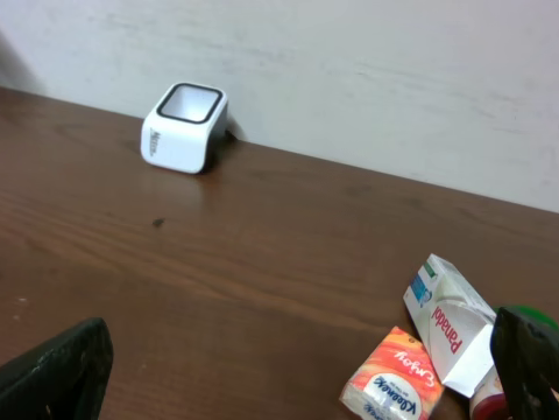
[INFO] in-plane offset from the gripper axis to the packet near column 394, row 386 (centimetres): right by 6.4; down by 13.2
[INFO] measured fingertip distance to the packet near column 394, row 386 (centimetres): 17.8
